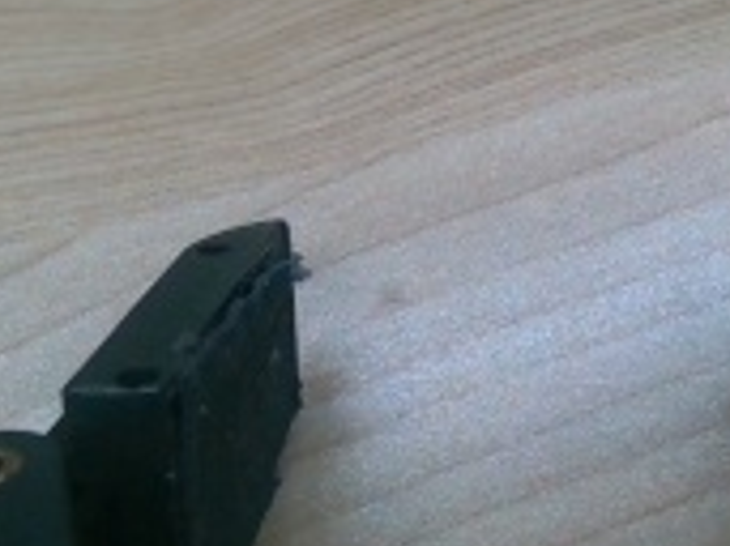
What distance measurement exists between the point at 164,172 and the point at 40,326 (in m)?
0.025

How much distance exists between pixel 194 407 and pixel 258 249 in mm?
22

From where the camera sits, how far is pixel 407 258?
0.117 meters

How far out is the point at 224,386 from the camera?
75 mm

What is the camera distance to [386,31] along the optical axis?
5.34 inches

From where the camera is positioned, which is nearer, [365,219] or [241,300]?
[241,300]

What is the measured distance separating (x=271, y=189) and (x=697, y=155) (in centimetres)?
5.8

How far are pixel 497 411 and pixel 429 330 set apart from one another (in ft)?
0.043

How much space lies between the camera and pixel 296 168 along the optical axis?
126 mm

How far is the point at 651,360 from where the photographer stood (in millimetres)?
108

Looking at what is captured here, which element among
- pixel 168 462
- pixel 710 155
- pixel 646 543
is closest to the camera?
pixel 168 462

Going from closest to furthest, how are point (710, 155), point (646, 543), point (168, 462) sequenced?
point (168, 462), point (646, 543), point (710, 155)

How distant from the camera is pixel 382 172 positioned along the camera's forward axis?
0.124 meters

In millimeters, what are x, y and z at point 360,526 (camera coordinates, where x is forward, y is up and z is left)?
(102, -28, 0)

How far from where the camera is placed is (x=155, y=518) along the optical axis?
2.67 inches

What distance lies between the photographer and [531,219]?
0.119 meters

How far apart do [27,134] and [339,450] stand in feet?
0.208

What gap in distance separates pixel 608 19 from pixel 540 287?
4.7cm

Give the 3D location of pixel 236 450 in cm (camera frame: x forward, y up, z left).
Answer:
(7.7, -1.4, 1.0)

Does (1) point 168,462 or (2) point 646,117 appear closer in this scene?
(1) point 168,462

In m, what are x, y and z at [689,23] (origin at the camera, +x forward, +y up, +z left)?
(0.132, 0.037, -0.049)

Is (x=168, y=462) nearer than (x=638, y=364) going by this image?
Yes

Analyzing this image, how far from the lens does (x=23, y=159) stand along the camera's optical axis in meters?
0.130
